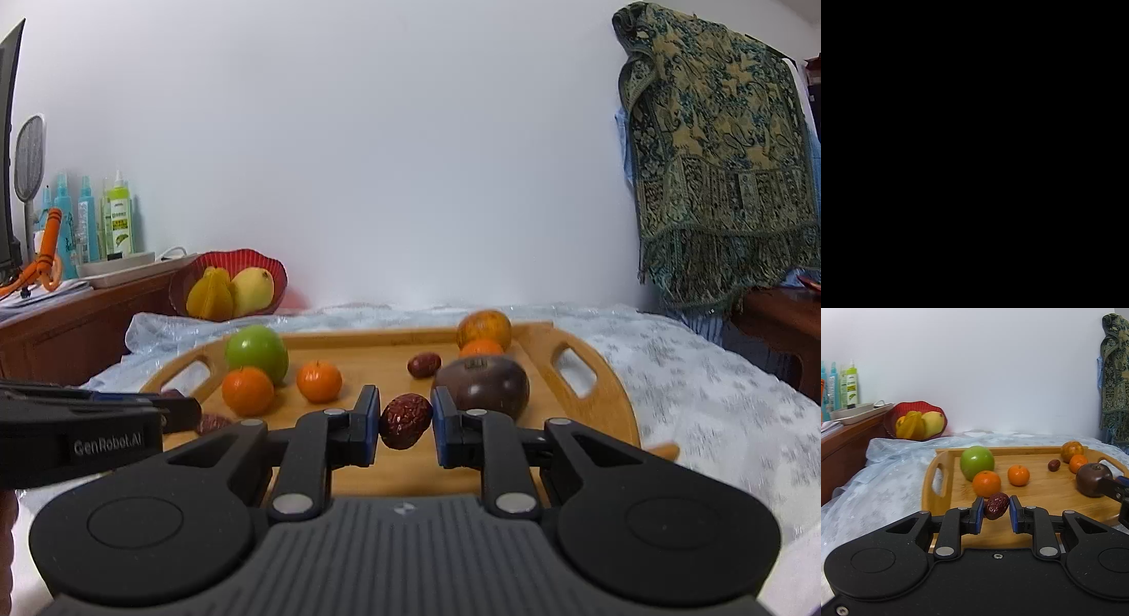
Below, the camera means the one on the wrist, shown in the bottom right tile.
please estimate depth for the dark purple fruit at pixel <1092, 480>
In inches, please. 9
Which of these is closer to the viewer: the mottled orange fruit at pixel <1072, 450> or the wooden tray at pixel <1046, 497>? wooden tray
